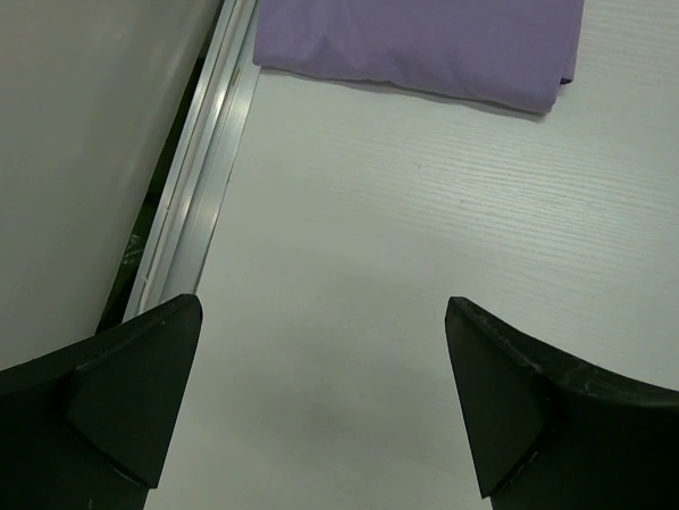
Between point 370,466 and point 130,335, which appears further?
point 370,466

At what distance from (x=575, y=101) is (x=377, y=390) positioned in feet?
0.85

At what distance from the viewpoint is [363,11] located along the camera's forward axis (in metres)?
0.32

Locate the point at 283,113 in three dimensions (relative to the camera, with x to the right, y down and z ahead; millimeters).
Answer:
(-46, -116, 365)

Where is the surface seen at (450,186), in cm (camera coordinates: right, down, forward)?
(8.3, -5.1, 33.7)

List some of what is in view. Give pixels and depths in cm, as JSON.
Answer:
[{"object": "lavender purple cloth t-shirt", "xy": [425, 30], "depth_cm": 31.4}]

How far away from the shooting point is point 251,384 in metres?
0.37

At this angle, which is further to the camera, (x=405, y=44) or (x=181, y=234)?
(x=181, y=234)

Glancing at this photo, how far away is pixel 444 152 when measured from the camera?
338 millimetres

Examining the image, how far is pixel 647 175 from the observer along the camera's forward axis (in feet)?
1.01

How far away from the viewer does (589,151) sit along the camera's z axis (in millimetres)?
317

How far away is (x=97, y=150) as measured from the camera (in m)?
0.36

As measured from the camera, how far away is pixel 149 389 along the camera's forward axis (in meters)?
0.11

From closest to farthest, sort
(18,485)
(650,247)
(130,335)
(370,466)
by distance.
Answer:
(18,485), (130,335), (650,247), (370,466)

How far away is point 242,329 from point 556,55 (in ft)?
1.01

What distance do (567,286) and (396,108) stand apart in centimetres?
18.3

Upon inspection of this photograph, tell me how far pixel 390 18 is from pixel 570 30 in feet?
0.40

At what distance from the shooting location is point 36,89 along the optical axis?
0.959ft
